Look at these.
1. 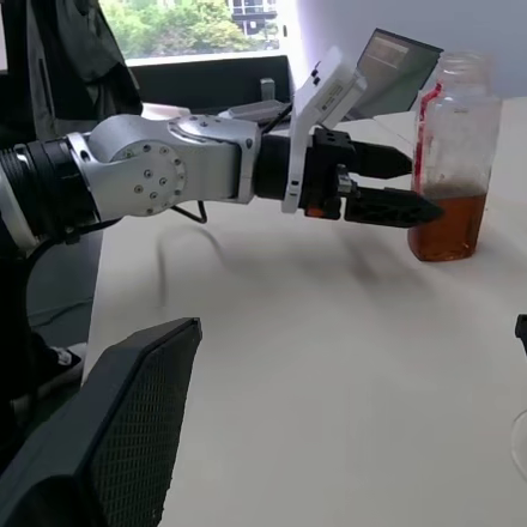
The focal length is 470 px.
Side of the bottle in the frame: right.
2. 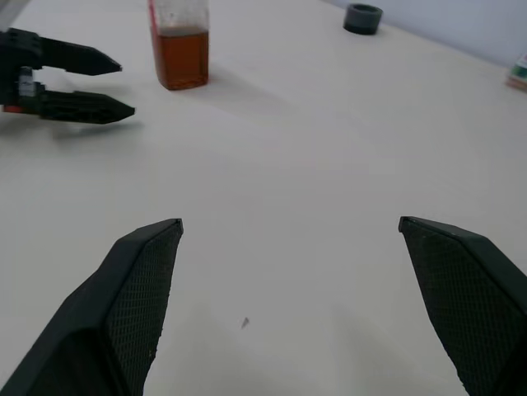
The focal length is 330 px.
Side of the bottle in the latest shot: left.
